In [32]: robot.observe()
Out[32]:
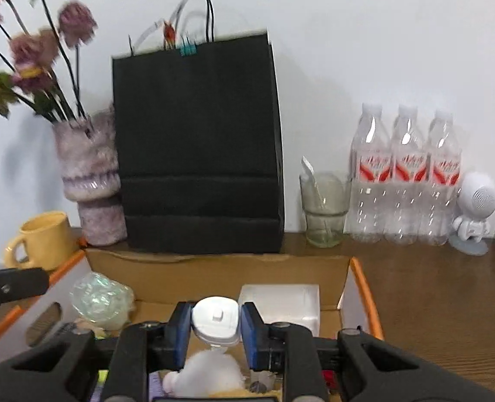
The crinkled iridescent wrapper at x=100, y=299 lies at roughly 308 mm from the camera.
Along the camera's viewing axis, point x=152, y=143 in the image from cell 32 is 465 mm out.
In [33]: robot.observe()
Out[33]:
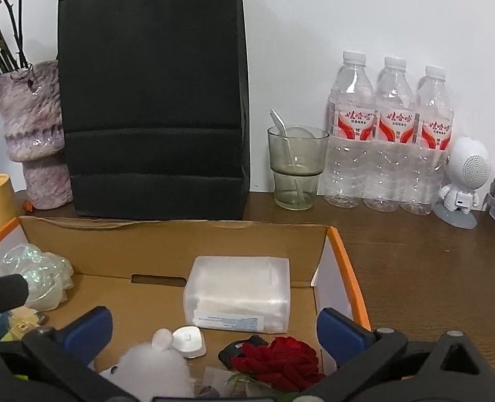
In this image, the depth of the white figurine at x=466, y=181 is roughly 406 mm.
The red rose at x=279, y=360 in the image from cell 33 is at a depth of 174 mm.
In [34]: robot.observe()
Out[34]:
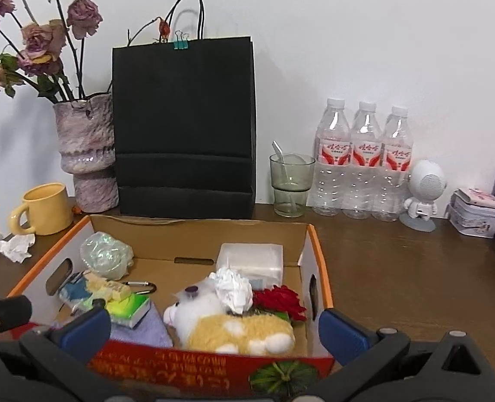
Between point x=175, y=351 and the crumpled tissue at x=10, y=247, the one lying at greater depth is the crumpled tissue at x=10, y=247.
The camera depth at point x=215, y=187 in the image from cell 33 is 402 mm.
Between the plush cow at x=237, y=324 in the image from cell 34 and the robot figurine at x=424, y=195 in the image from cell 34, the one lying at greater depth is the robot figurine.
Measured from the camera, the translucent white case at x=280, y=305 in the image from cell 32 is 303 mm away.
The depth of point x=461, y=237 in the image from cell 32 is 473 mm.
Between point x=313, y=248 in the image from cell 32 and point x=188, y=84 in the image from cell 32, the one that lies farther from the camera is point x=313, y=248 in the image from cell 32.
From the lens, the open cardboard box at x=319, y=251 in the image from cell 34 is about 363 mm away.
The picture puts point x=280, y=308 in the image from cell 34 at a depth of 313 mm.
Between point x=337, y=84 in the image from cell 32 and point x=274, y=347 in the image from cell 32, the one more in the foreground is point x=274, y=347 in the image from cell 32.
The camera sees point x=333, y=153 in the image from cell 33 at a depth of 435 mm.
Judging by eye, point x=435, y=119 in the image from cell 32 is 458 mm from the camera.
